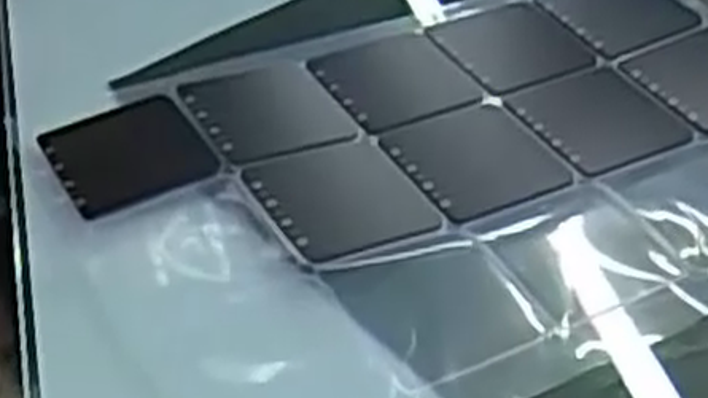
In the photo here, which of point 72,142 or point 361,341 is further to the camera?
point 72,142

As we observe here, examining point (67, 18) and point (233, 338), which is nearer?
point (233, 338)

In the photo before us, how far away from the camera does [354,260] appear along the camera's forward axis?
38.8 cm

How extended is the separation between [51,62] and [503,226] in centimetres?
29.4

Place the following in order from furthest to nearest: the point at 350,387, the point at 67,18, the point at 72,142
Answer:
1. the point at 67,18
2. the point at 72,142
3. the point at 350,387

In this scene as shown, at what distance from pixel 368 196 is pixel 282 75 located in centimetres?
8.0

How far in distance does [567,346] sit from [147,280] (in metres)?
0.13

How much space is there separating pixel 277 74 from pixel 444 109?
0.215 feet

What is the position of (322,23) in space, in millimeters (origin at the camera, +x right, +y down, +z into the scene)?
(-13, -71, 511)

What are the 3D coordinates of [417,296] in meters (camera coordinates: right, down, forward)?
(0.019, 0.030, 0.378)

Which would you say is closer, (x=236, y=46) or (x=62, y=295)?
(x=62, y=295)

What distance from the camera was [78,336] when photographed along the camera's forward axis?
37.0 cm

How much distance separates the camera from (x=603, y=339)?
35.7 cm

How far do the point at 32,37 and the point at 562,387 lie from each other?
0.36 meters

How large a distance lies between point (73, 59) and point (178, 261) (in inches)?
9.97

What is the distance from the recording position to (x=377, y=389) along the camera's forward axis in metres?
0.34

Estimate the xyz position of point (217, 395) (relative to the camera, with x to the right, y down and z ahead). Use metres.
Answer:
(-0.038, 0.054, 0.345)

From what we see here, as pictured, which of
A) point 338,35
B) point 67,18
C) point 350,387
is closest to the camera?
point 350,387

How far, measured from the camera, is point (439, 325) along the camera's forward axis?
365 millimetres

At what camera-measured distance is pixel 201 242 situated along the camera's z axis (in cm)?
39.7

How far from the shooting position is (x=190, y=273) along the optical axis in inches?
15.31

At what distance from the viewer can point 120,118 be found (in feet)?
1.48

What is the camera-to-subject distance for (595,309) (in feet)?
1.21
